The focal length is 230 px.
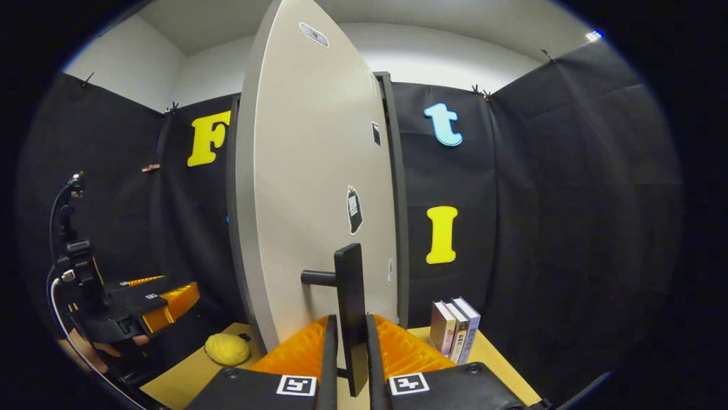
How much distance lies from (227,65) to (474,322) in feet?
5.558

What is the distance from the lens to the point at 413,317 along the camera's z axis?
891 mm

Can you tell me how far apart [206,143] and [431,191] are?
1038mm

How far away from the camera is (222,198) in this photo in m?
0.829

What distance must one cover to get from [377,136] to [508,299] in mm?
1036

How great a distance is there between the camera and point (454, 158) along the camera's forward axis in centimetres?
92.0

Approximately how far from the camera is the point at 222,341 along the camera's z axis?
1.588ft

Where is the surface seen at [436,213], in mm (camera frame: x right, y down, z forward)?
(300, 36, 908)

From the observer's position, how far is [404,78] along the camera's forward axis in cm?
98.2

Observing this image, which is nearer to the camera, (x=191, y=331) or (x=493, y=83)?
(x=191, y=331)

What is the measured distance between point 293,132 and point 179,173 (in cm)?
106.1

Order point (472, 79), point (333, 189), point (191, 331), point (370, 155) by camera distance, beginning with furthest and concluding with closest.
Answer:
1. point (472, 79)
2. point (191, 331)
3. point (370, 155)
4. point (333, 189)

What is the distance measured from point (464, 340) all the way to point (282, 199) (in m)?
0.602

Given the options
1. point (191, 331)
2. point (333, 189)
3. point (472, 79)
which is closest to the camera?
point (333, 189)

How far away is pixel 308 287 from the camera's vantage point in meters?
0.125

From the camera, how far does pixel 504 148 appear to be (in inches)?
35.84

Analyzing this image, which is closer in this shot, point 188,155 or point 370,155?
point 370,155

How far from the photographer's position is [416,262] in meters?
0.900

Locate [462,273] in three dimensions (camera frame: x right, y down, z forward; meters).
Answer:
(0.448, 0.342, 0.903)

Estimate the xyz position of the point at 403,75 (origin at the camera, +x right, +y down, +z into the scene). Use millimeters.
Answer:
(217, -762, 986)

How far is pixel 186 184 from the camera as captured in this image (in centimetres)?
79.8

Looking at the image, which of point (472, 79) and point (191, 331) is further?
point (472, 79)

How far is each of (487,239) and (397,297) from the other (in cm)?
74.5
